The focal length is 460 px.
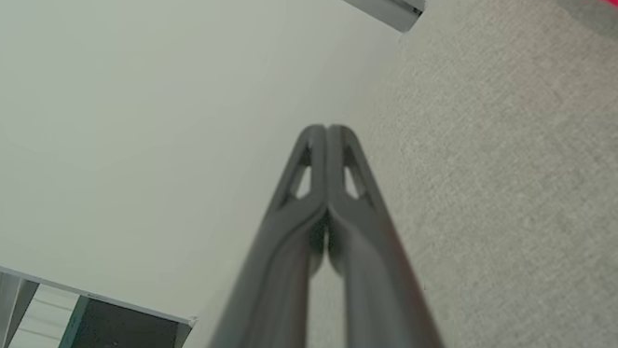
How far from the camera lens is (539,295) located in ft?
0.604

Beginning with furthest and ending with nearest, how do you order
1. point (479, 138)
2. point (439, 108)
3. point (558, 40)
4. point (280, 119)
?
point (280, 119)
point (439, 108)
point (479, 138)
point (558, 40)

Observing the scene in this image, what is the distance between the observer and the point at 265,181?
3.073 feet

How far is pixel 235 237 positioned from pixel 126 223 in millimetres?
237

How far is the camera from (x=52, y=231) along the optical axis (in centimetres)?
106.0

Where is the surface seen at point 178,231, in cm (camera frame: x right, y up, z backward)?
(-28.8, -12.2, -105.0)

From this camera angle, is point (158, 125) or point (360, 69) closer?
point (360, 69)

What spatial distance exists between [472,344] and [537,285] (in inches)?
1.64

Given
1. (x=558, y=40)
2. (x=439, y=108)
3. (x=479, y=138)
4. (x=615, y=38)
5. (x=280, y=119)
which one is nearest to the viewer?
(x=615, y=38)

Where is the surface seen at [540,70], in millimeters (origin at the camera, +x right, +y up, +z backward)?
(117, 52, -220)

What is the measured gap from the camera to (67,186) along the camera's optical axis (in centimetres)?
95.9

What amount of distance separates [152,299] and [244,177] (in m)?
0.510

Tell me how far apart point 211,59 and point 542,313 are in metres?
0.667

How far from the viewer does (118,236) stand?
1066 millimetres

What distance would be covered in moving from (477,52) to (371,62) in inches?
18.72

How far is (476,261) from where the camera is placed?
21.9 cm

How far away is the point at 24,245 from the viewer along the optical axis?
43.24 inches

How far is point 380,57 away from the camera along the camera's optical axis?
73.2 cm

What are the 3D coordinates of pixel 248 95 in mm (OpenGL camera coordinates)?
(-106, 140, -795)

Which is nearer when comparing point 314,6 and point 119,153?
point 314,6

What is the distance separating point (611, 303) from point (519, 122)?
9.5 cm

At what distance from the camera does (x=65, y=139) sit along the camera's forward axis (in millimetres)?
875
